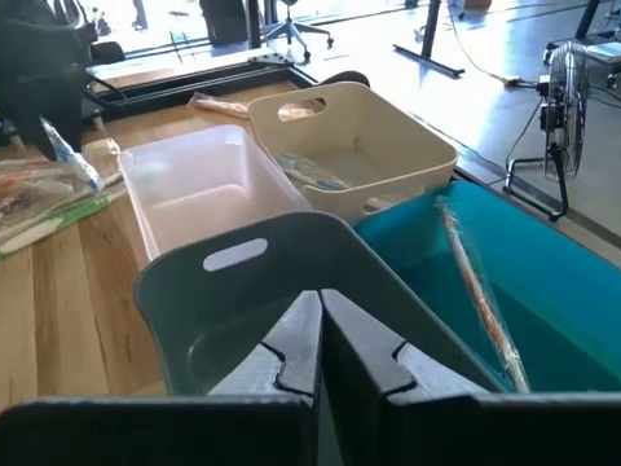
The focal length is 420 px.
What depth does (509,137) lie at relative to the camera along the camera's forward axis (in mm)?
2236

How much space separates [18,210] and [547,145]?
5.993 ft

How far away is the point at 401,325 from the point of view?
24.4 centimetres

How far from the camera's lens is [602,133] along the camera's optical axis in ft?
7.446

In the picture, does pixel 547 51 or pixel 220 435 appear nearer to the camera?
pixel 220 435

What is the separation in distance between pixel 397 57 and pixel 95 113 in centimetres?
301.4

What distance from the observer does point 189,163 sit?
42.7 cm

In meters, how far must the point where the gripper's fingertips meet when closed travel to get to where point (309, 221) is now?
0.185

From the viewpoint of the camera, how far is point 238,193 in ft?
1.460

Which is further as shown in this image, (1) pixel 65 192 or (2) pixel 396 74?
(2) pixel 396 74

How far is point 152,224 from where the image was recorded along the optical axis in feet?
1.336

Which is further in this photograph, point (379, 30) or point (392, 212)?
point (379, 30)

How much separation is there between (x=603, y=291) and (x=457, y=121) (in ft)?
7.530

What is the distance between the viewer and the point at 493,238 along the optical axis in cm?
33.5

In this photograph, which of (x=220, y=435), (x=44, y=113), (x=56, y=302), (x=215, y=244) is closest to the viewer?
(x=220, y=435)

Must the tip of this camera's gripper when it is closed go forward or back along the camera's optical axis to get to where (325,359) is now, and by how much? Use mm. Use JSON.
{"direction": "back", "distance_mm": 20}

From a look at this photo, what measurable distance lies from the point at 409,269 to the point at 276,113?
22.1 cm

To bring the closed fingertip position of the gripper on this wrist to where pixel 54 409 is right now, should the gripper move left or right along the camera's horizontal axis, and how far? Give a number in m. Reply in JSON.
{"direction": "left", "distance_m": 0.025}

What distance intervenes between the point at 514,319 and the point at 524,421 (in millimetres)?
320

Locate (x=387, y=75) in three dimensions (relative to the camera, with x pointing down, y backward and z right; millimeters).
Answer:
(-1081, -2908, 524)

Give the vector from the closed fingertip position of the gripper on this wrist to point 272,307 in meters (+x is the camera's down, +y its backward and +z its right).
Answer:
(0.039, -0.211, -0.034)

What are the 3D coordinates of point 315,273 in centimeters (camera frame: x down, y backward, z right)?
(3.0, -31.5, 0.3)

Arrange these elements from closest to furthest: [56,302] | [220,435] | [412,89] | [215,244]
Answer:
[220,435], [215,244], [56,302], [412,89]

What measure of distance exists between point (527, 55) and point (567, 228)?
200.5 cm

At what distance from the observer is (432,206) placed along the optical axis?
1.130 feet

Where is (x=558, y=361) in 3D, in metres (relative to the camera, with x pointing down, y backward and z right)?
(0.088, -0.295, 0.169)

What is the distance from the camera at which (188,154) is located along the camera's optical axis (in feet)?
1.383
